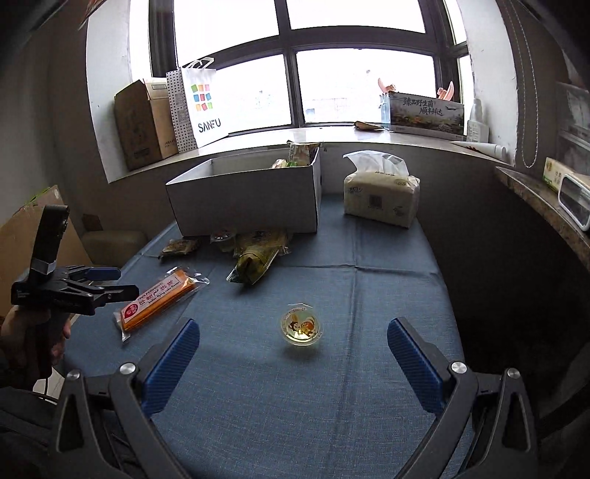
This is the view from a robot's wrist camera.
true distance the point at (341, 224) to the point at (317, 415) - 0.325 m
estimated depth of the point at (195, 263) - 0.359 m
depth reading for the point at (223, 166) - 0.545 m
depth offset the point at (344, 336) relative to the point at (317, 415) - 0.064 m
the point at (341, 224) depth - 0.408 m
